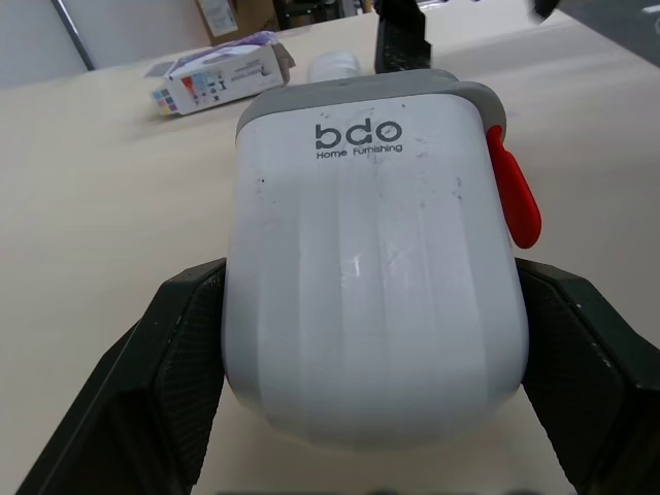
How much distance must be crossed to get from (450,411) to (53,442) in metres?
0.060

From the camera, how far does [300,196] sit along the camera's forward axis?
86mm

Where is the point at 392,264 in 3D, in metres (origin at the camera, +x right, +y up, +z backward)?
(0.011, -0.003, -0.075)

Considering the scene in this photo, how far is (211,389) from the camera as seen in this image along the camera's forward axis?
79 mm

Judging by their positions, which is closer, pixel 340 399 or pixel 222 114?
pixel 340 399

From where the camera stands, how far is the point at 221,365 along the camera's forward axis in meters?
0.084

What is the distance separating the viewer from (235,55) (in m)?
0.317

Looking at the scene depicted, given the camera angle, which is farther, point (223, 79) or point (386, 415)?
point (223, 79)

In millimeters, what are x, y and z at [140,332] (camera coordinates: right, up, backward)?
(-31, -14, -66)

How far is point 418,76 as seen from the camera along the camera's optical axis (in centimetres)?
9.9

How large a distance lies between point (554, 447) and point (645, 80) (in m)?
0.251

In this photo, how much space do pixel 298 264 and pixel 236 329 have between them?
0.017 metres

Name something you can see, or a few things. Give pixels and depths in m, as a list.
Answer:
- case [376, 259]: 0.076 m

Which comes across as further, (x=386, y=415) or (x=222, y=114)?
(x=222, y=114)

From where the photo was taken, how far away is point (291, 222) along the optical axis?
8.4 centimetres

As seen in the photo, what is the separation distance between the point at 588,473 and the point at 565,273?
0.117 ft

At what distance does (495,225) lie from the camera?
8.2cm

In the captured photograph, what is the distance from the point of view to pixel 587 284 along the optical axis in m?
0.074
